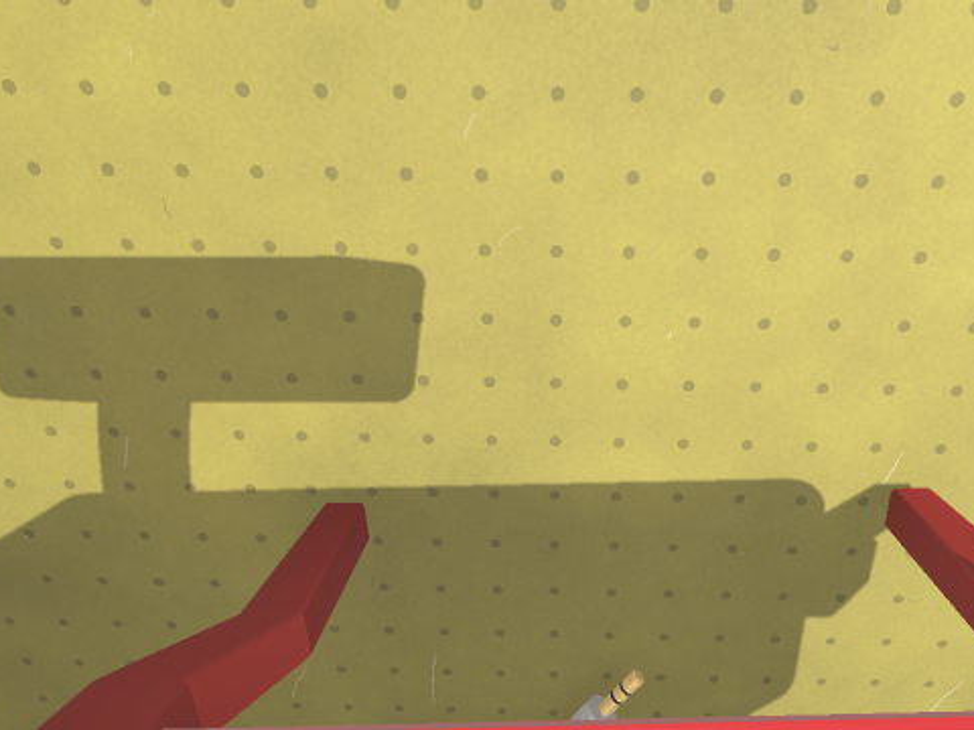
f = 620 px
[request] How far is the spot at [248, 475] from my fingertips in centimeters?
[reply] 8 centimetres
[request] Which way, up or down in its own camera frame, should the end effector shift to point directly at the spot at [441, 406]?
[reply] up
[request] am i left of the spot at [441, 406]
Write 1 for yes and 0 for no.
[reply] 0
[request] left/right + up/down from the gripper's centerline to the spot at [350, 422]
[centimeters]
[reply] 5 centimetres left, 2 centimetres up
